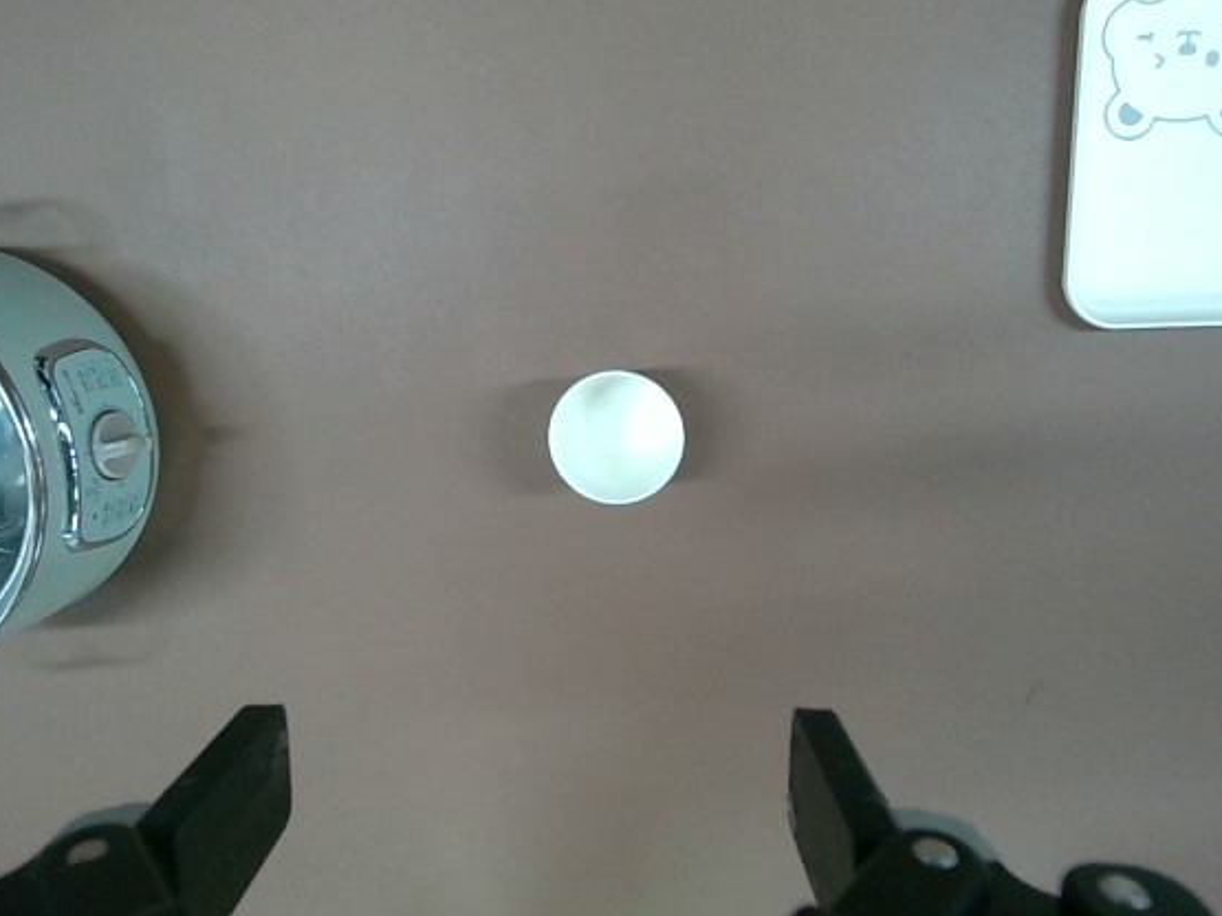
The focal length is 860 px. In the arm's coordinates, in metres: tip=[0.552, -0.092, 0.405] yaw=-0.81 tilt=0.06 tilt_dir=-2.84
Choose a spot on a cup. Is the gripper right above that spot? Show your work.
Cup: pixel (617, 428)
Going straight down, the gripper lands at: (592, 449)
Error right in the image: about 0.015 m
Error up in the image: about 0.010 m
Image right, in the arm's axes = (cos(yaw), sin(yaw)) = (cos(-0.81), sin(-0.81)) = (0.689, -0.724)
Image up, in the arm's axes = (-sin(yaw), cos(yaw)) = (0.724, 0.689)
Move = error right * image right + error up * image up = 0.015 * (0.689, -0.724) + 0.010 * (0.724, 0.689) = (0.018, -0.004) m
Target = tip + move = (0.552, -0.092) + (0.018, -0.004) = (0.570, -0.096) m
Length of the move = sqrt(0.018^2 + (-0.004)^2) = 0.018 m
Lined up (within 0.02 m)? 0.018 < 0.02, so yes
